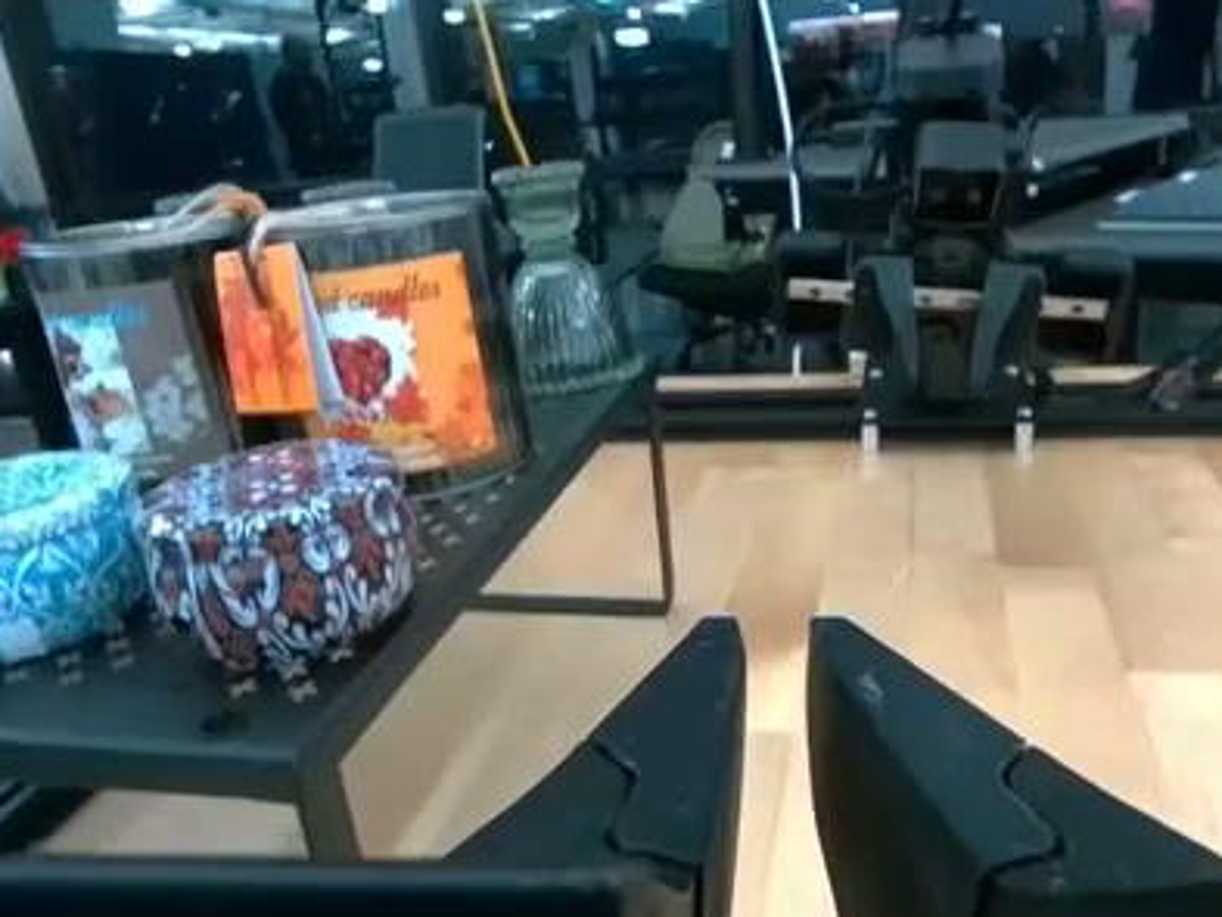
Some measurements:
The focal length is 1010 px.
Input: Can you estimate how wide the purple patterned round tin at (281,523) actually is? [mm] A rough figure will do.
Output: 59 millimetres
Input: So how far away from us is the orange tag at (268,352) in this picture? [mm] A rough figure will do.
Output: 311 millimetres
